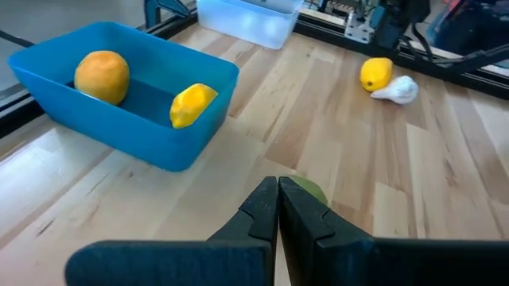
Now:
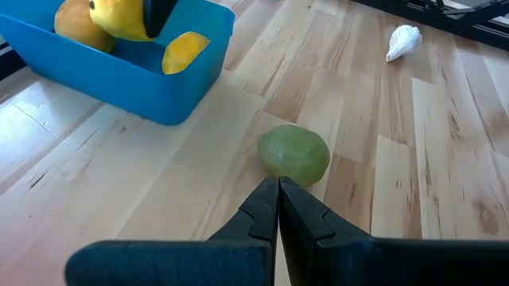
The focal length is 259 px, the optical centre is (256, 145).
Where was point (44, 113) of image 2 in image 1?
[57, 158]
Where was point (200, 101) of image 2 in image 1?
[204, 147]
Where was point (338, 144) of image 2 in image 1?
[337, 191]
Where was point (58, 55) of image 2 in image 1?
[76, 107]
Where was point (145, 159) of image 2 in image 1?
[150, 205]
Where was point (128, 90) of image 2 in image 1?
[138, 139]
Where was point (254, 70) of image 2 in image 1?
[256, 116]
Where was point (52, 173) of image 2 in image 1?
[60, 219]
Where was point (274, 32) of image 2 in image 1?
[276, 80]
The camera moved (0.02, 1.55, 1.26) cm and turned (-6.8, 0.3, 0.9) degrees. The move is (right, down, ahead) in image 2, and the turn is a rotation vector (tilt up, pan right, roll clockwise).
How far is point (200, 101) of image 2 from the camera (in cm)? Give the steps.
Match in image 1: (204, 147)
Lens distortion: small
Corrected for the turn = (204, 147) rotated by (6.8, -0.3, -0.9) degrees = (202, 117)
Shift in y = 117 − 101 = 16 px
Pixels from centre = 117 − 145 = -28 px
Depth = (focal length × move down − pixels from centre × move ahead) ÷ shift = (259 × 1.55 − (-28) × 1.26) ÷ 16 = (401.45 − (-35.28)) ÷ 16 = 436.73 ÷ 16 = 27.3 cm
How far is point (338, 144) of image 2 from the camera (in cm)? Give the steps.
Match in image 1: (337, 191)
Lens distortion: small
Corrected for the turn = (337, 191) rotated by (6.8, -0.3, -0.9) degrees = (335, 159)
Shift in y = 159 − 144 = 15 px
Pixels from centre = 159 − 145 = 14 px
Depth = (focal length × move down − pixels from centre × move ahead) ÷ shift = (259 × 1.55 − 14 × 1.26) ÷ 15 = (401.45 − 17.64) ÷ 15 = 383.81 ÷ 15 = 25.6 cm
